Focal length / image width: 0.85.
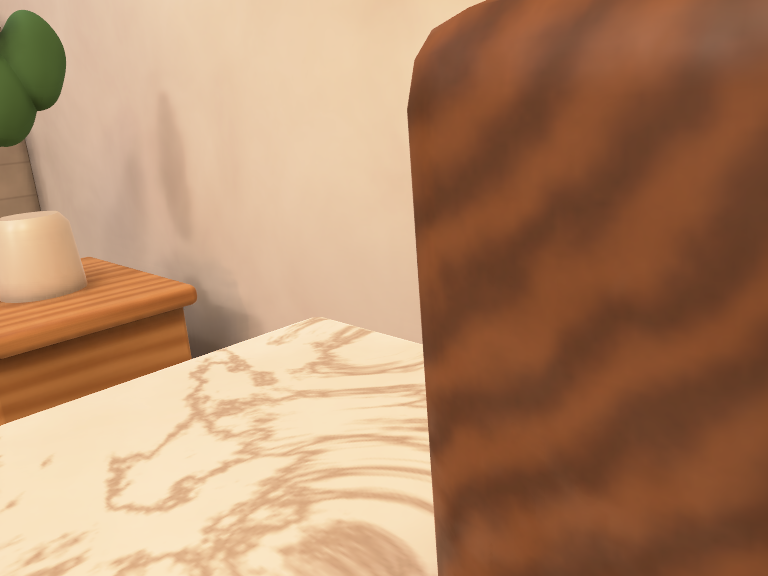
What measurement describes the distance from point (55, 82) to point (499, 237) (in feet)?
4.08

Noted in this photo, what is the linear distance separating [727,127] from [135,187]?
5.461 ft

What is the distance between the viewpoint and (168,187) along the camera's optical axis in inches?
60.27

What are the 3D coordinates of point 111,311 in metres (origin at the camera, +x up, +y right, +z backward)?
(-0.041, -0.475, -1.150)

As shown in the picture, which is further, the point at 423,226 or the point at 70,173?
the point at 70,173

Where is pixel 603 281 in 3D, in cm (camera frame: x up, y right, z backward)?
(0.2, 6.9, -20.7)

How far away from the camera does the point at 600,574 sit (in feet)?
0.78

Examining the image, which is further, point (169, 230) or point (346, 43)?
point (169, 230)

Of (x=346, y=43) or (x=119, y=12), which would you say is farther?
(x=119, y=12)

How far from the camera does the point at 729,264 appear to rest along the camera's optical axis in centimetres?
17.9

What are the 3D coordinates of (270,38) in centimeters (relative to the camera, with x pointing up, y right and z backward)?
(42.7, -19.4, -112.7)

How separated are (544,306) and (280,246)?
1.07m

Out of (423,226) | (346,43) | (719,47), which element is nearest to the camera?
(719,47)

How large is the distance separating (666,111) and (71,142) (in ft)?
6.58

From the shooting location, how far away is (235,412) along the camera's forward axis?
632 mm

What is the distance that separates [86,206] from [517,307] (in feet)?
6.38

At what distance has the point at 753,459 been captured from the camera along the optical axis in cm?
19.0

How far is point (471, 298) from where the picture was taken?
249 mm

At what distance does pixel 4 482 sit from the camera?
0.54 m

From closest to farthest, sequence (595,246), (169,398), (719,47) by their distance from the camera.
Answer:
(719,47) < (595,246) < (169,398)

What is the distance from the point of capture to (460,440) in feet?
0.89

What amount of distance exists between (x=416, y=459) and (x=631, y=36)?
0.40m

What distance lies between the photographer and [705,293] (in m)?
0.19
